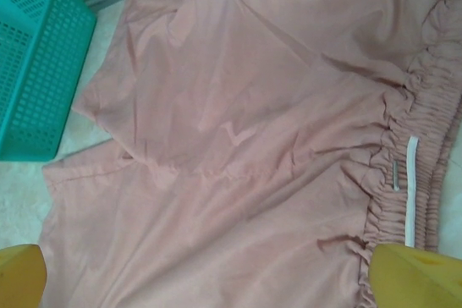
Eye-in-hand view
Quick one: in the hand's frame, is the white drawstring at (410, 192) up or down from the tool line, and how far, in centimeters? down: 7.3
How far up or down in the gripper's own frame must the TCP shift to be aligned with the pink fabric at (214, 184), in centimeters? down: 12.9
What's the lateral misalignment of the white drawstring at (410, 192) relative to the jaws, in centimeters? right: 15.3
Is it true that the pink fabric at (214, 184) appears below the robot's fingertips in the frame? no
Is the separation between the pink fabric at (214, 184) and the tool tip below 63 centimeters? yes
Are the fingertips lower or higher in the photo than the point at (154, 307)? higher
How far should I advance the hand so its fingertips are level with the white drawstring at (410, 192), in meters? 0.134
